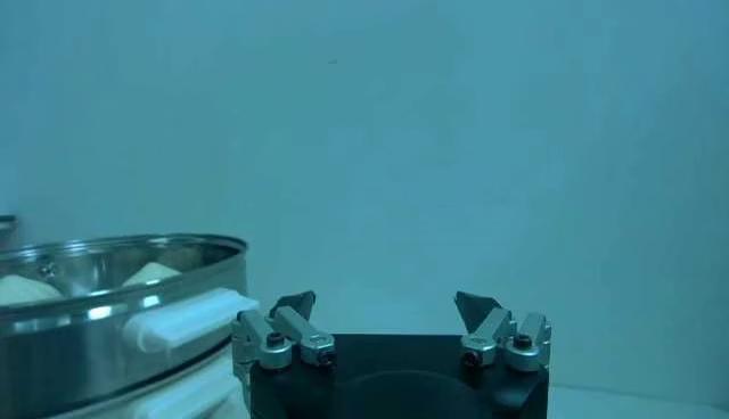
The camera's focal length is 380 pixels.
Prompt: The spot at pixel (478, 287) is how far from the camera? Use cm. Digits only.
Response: 48.9

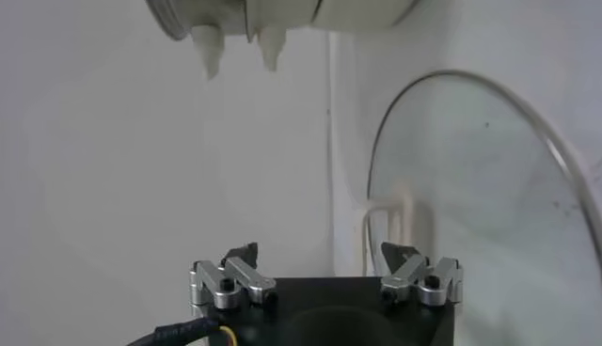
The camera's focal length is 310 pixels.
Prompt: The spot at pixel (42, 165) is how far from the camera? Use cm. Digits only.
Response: 55.4

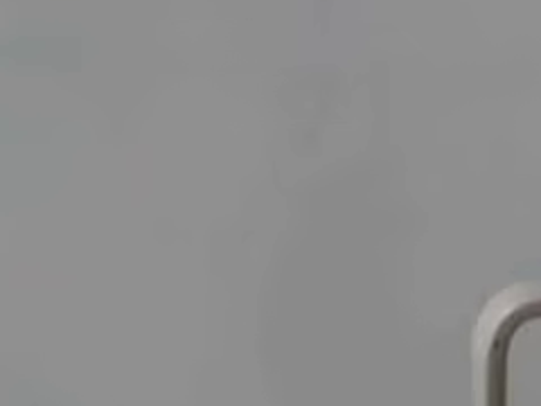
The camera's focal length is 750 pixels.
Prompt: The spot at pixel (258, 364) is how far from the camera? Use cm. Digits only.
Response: 53.5

